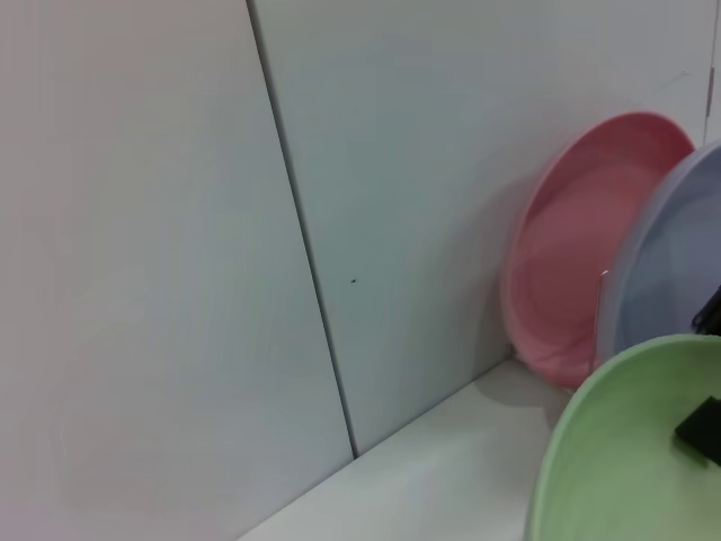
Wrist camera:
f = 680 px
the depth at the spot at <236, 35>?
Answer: Estimated at 33.4 cm.
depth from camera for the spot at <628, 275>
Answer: Roughly 39.9 cm from the viewpoint.
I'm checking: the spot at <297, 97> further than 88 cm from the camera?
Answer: No.
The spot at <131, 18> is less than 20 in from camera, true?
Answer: Yes.
